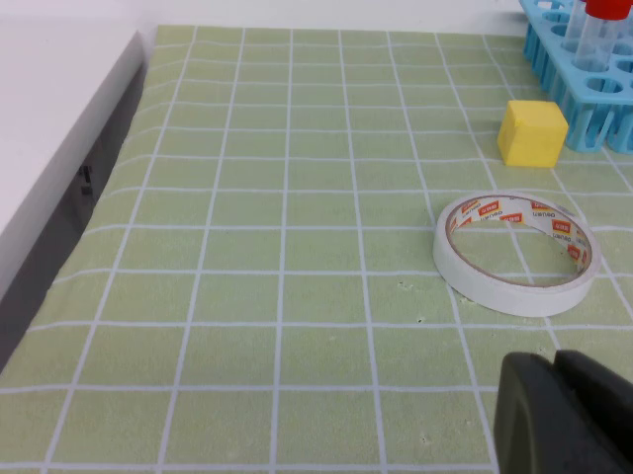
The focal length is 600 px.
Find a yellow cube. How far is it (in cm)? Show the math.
Pixel: (532, 132)
Opposite edges: (500, 132), (567, 135)
Apparent size = √((567 - 500)² + (135 - 132)²) = 67 px
Actual size ≈ 4.9 cm
Depth = focal length × actual size / apparent size = 600 × 4.9 / 67 = 43.9 cm
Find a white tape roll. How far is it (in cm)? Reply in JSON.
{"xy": [516, 253], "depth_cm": 38.2}
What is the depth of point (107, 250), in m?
0.376
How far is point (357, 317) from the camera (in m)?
0.338
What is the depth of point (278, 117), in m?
0.513
